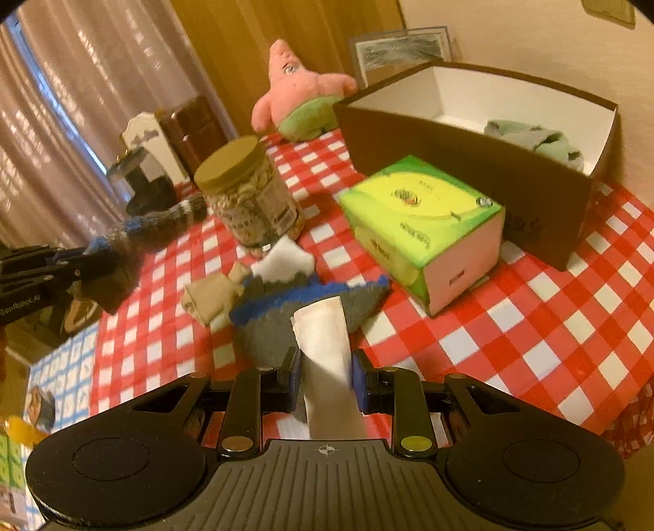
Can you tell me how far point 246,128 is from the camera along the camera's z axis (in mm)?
657

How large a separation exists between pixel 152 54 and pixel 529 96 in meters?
1.505

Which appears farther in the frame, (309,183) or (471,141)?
(309,183)

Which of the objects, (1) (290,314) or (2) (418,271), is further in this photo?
(1) (290,314)

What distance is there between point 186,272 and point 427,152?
1.242 feet

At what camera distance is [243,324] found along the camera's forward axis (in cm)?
30.4

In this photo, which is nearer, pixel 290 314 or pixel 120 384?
pixel 290 314

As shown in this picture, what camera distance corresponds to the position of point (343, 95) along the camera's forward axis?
560 millimetres

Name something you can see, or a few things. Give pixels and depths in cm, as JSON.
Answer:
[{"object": "pale green cloth", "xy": [536, 139], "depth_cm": 30.2}, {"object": "folded white cloth", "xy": [323, 343], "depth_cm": 13.8}, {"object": "pink starfish plush", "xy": [303, 102], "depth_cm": 51.6}, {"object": "open brown box", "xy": [470, 135], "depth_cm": 23.3}, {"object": "checked tablecloth", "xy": [531, 327], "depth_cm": 22.6}, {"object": "green tissue box", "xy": [421, 221], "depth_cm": 23.1}]

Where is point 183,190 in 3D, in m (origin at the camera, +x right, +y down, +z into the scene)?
(-0.342, -0.220, 0.651)

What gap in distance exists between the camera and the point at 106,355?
1.252 ft

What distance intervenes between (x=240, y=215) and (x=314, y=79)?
0.368m

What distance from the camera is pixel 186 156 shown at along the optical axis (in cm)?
53.0

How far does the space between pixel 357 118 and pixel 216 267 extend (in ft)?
0.933

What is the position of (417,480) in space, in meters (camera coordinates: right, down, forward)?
(0.017, 0.036, 0.045)

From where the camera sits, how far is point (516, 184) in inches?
8.98

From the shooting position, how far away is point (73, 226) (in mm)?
1361

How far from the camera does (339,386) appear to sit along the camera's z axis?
13.0 centimetres
